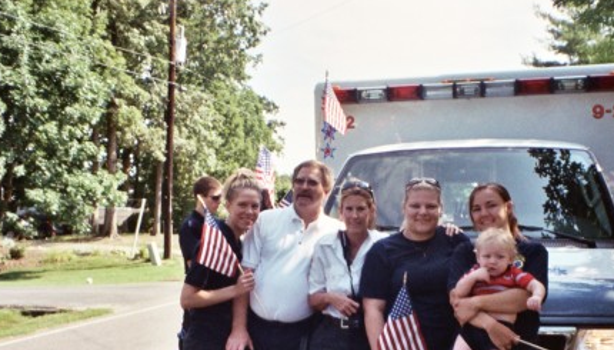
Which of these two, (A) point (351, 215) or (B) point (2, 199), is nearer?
(A) point (351, 215)

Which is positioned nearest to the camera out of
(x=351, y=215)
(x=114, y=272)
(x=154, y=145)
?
(x=351, y=215)

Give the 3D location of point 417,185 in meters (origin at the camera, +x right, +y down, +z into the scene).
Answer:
(0.58, 0.05, 3.68)

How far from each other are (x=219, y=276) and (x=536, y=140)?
3.06 m

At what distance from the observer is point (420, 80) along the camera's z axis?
21.7ft

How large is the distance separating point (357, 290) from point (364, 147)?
3141 millimetres

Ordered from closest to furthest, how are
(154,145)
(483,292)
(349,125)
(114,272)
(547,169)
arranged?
(483,292)
(547,169)
(349,125)
(114,272)
(154,145)

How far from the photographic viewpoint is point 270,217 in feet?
13.9

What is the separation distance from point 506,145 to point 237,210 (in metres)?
2.26

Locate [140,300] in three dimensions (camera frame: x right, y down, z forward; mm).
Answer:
(-3832, 2900, 16382)

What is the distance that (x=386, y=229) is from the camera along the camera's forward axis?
5.02m

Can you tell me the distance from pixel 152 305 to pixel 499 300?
1325 centimetres

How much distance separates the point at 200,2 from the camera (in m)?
40.1

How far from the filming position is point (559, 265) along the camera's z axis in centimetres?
417

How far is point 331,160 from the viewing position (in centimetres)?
683

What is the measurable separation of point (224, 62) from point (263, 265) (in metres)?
38.0

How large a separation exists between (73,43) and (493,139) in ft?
73.2

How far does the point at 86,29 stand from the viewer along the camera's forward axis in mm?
28949

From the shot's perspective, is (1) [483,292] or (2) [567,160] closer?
(1) [483,292]

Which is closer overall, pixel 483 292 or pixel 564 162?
pixel 483 292

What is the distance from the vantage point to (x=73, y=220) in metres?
25.6

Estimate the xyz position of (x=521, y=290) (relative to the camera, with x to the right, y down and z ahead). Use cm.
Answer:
(99, 53, 324)

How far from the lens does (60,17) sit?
1007 inches
